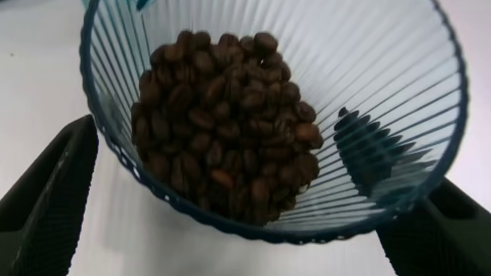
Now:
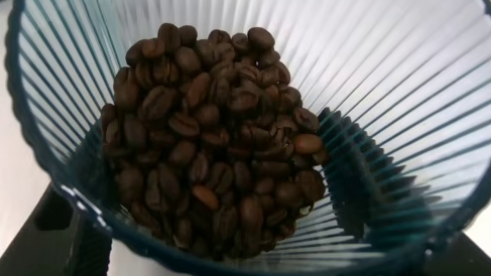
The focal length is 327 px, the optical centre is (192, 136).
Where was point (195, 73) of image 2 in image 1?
[210, 74]
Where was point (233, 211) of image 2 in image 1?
[245, 190]
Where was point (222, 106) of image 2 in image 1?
[233, 103]
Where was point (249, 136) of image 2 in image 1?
[256, 128]
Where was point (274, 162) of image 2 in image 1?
[277, 149]
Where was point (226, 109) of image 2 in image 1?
[237, 105]
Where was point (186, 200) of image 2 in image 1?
[204, 182]
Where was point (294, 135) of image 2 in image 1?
[295, 125]
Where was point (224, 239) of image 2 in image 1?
[234, 215]
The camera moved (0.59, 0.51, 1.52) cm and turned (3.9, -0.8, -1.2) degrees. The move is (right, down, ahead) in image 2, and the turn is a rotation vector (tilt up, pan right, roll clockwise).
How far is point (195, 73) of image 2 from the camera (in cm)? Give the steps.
Same point in image 1: (210, 74)
Lens distortion: small
With the camera's turn undone = (210, 74) rotated by (-3.9, 0.8, 1.2) degrees = (215, 97)
Shift in y = 97 - 73 = 24 px
Pixels from centre = 97 - 136 = -39 px
Depth = (focal length × move down - pixels from centre × move ahead) / shift = (327 × 0.51 - (-39) × 1.52) / 24 = (166.77 - (-59.28)) / 24 = 226.05 / 24 = 9.4 cm
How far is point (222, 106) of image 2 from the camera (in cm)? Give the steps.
Same point in image 1: (233, 103)
Lens distortion: small
With the camera's turn undone = (233, 103) rotated by (-3.9, 0.8, 1.2) degrees = (238, 126)
Shift in y = 126 - 106 = 20 px
Pixels from centre = 126 - 136 = -10 px
Depth = (focal length × move down - pixels from centre × move ahead) / shift = (327 × 0.51 - (-10) × 1.52) / 20 = (166.77 - (-15.2)) / 20 = 181.97 / 20 = 9.1 cm
